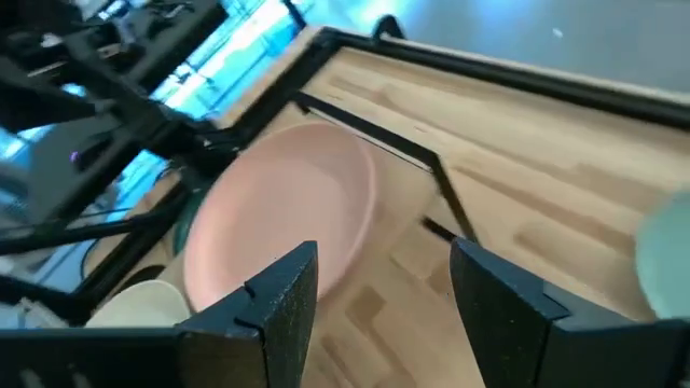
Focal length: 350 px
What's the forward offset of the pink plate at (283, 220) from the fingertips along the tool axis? About 20.2 centimetres
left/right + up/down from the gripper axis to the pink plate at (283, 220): Left by 7.6 centimetres and down by 8.2 centimetres
